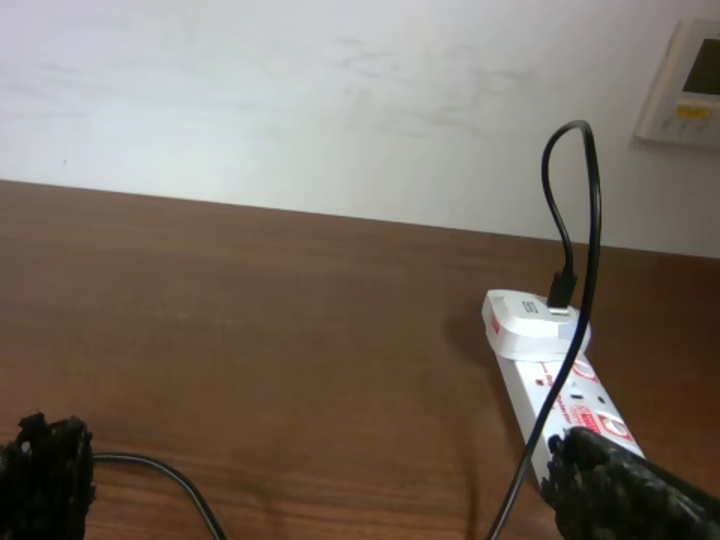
Checking point (329, 197) against the socket @ (579, 402), the farther from the camera turns out to be point (329, 197).
In this photo, of point (365, 458) and point (506, 402), the more distant one is point (506, 402).
Of point (336, 81) and point (110, 311), the lower depth value goes to point (110, 311).
The distance from the camera to point (363, 56) comes out to 53.7 centimetres.
Relative to the camera, point (269, 212) sits at a depth of 61.7 centimetres.
The Euclidean distance from the socket @ (579, 402) to point (269, 212) measures 41.7 centimetres.
